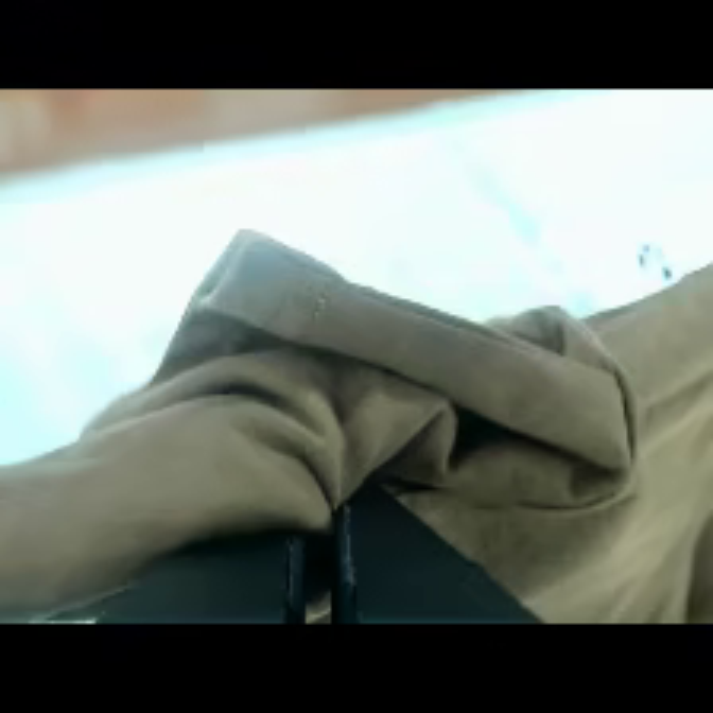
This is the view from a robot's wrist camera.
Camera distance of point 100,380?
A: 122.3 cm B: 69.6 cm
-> B
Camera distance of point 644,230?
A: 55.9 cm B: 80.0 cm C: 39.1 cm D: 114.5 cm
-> D
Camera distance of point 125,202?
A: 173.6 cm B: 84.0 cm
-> B
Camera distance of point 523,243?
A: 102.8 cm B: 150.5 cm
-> A
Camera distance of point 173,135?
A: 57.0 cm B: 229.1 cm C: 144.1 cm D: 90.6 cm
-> D
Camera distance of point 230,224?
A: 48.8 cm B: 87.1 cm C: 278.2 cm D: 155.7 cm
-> B
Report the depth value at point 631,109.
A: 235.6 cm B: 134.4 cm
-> B
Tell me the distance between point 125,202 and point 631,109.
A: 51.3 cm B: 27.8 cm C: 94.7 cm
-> C
